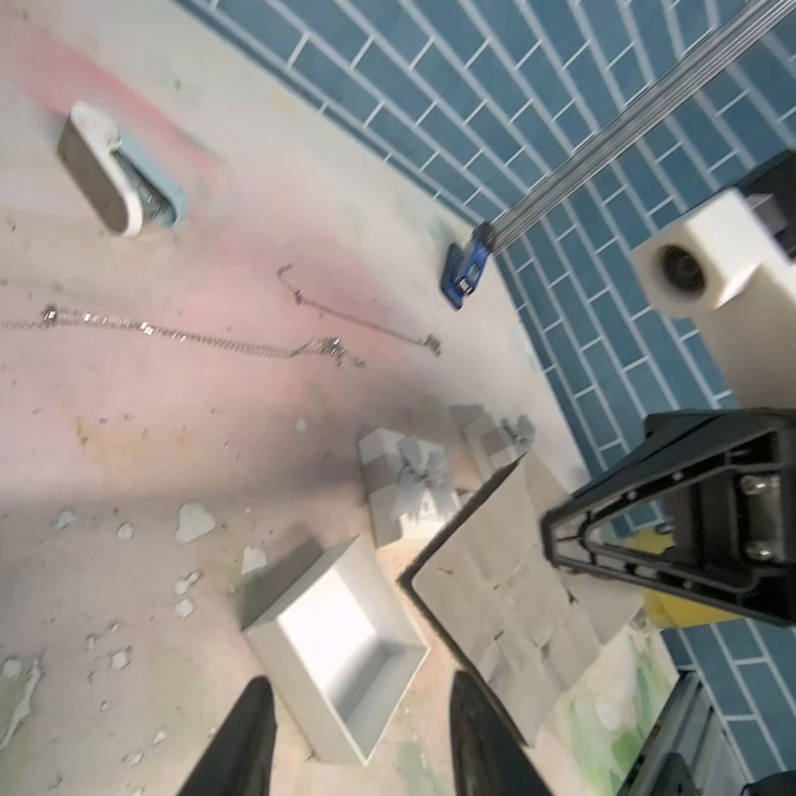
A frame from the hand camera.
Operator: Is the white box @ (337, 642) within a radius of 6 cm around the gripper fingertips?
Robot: No
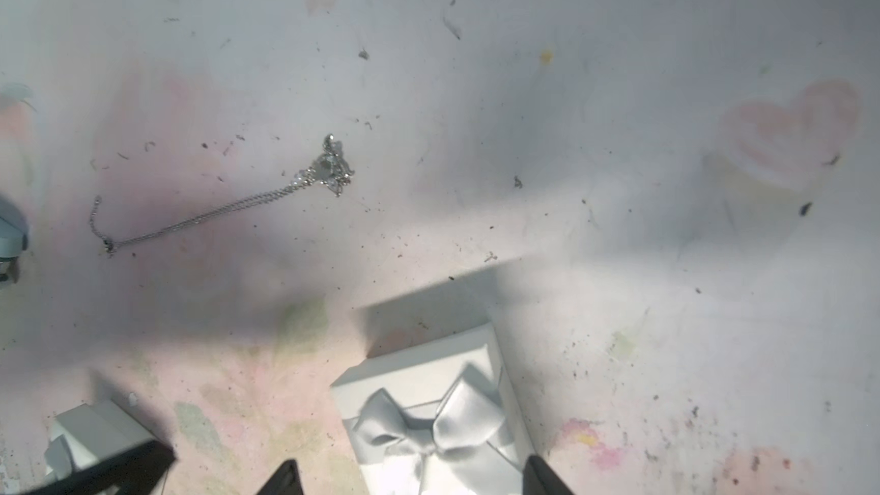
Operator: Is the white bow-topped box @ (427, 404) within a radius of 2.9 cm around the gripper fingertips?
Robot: No
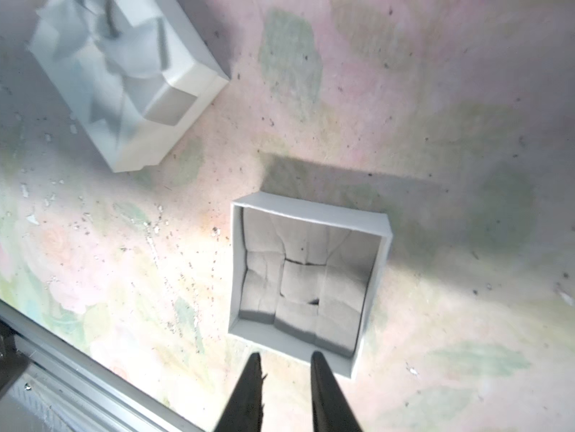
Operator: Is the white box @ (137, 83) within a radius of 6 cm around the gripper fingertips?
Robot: No
